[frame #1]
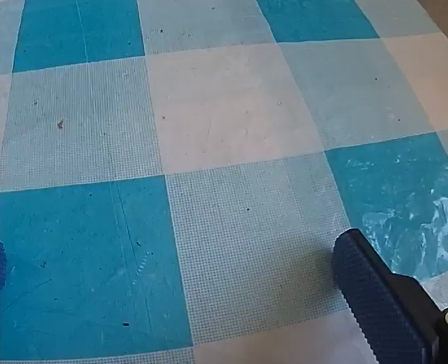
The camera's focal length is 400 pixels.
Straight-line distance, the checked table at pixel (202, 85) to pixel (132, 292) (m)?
Around 0.080 m.
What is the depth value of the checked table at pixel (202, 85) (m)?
Close to 0.148 m.
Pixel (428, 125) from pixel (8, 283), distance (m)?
0.166 m
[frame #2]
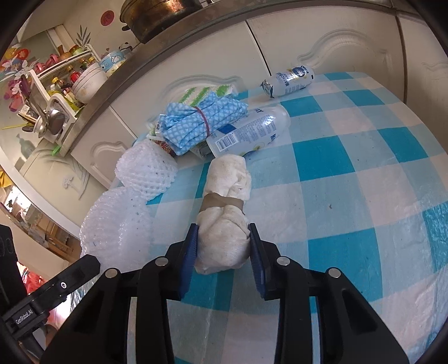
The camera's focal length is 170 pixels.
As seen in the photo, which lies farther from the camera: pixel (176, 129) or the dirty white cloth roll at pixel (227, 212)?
Pixel (176, 129) lies farther out.
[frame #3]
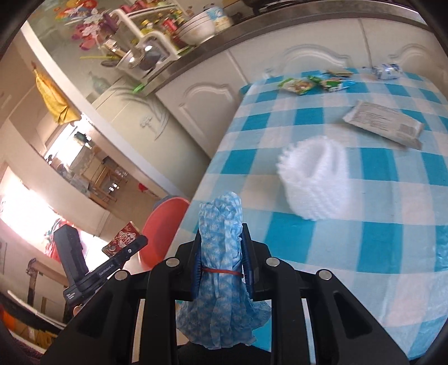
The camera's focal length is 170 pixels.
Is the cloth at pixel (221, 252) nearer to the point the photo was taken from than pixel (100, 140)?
yes
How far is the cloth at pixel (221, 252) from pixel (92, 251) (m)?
Roughly 2.800 m in a straight line.
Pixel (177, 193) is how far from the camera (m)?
I'd say 0.847 m.
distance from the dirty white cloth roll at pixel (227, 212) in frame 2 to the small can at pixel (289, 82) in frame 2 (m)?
Roughly 0.238 m in a straight line.
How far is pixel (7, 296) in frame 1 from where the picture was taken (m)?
0.103 m.
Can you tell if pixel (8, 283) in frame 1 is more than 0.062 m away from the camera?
yes
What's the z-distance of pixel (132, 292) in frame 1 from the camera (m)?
Somewhere near 0.109 m.
